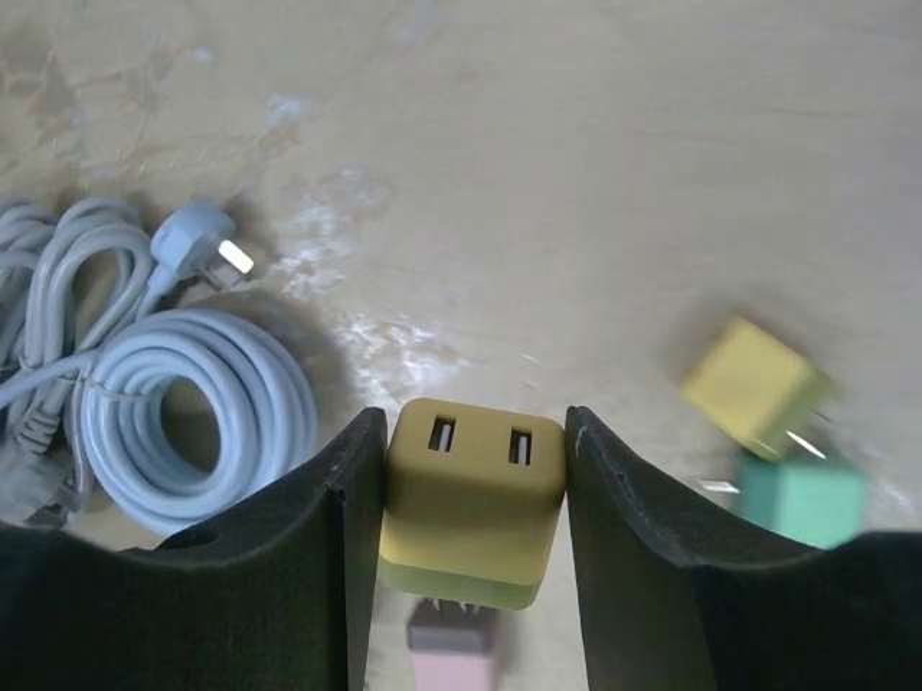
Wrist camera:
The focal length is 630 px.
The yellow cube plug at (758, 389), as compared with the pink socket block at (440, 665), is found further to the right in the image.
Vertical direction of the yellow cube plug from the pink socket block at (440, 665) in the frame: up
